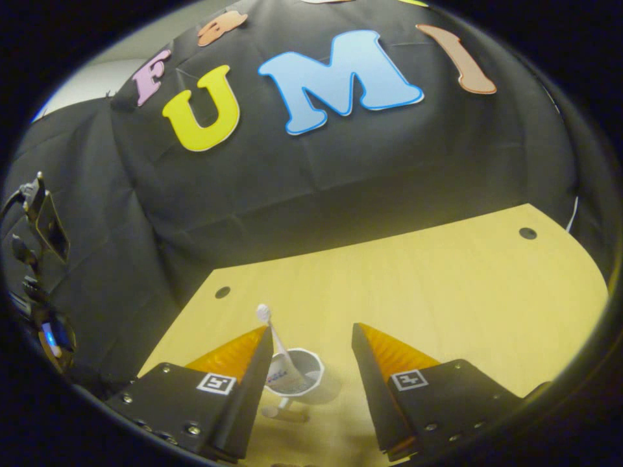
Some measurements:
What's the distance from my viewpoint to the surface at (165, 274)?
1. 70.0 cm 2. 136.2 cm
1
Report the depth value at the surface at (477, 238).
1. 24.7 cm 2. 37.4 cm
2
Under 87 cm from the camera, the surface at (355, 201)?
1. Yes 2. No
1
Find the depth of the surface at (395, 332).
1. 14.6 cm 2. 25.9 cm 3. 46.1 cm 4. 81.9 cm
2
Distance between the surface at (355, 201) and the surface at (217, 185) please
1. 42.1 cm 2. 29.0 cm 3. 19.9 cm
1
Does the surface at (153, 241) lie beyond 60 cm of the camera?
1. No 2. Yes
2
